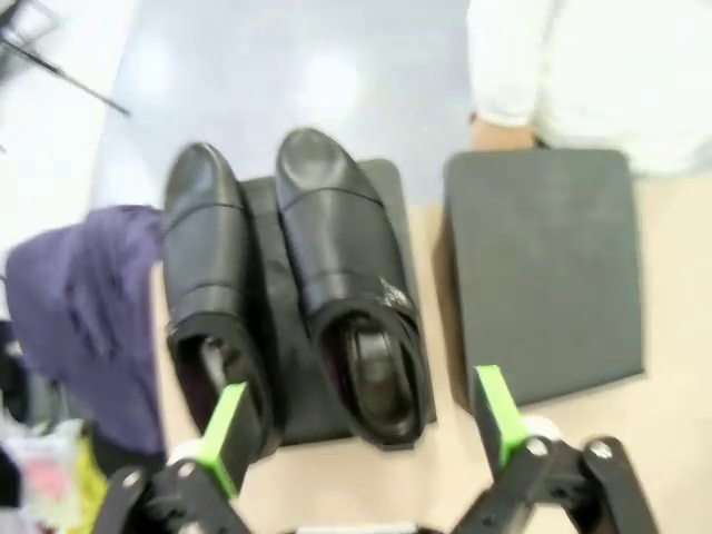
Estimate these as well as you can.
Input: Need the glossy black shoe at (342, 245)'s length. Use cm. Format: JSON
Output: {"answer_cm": 27.2}
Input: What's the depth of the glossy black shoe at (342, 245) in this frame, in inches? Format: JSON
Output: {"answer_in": 11.3}
